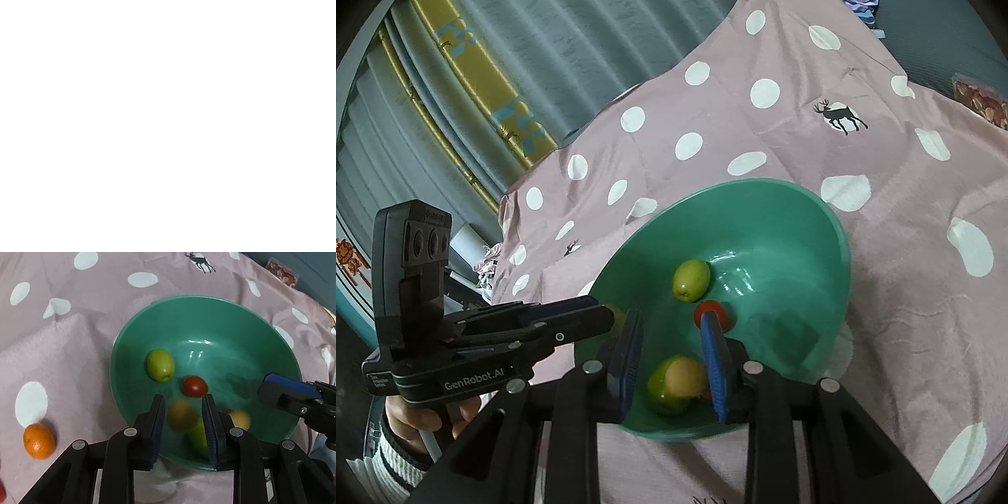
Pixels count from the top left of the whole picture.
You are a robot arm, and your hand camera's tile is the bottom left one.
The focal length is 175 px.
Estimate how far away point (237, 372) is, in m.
0.252
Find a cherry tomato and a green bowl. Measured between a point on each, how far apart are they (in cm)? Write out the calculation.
Cherry tomato: pixel (194, 386), depth ≈ 20.7 cm
Green bowl: pixel (242, 319), depth ≈ 23.1 cm
Offset in the image plane ≈ 11.1 cm
Depth offset = 23.1 − 20.7 = 2.4 cm
Distance = √(offset in the image plane² + depth offset²) = √(11.1² + 2.4²) = 11.4 cm
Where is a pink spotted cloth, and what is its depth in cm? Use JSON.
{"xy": [101, 259], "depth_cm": 37.6}
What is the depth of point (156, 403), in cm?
10.7
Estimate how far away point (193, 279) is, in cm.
40.8
